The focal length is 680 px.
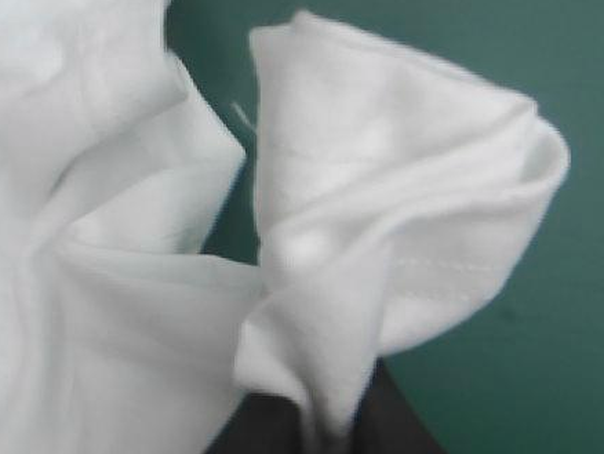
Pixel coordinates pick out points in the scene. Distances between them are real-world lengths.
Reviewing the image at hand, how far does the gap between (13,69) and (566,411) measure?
175 mm

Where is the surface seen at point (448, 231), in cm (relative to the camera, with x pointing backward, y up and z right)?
(-10.6, -0.1, 2.3)

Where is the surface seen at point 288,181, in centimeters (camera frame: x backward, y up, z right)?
(-10.6, 0.7, -0.2)

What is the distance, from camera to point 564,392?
193 millimetres

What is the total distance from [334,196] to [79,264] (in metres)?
0.095

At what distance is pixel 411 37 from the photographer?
166mm

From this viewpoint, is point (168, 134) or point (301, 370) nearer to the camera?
point (301, 370)

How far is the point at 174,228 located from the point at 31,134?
1.70 inches

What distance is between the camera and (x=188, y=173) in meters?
0.176

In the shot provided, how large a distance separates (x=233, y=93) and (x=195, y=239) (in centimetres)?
4.0

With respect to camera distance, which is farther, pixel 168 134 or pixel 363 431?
pixel 168 134

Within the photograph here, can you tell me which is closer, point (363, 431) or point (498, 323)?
point (363, 431)

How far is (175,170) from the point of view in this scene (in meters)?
0.175

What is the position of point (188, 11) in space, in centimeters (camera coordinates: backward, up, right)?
(-16.9, 5.3, -2.8)

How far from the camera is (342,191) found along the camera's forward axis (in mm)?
105

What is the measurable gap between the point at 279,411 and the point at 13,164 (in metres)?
0.121

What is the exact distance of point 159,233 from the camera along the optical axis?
0.583ft

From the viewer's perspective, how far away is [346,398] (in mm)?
101

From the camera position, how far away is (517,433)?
7.80 inches

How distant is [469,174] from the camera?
0.104 m

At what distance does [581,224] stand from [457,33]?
59 mm
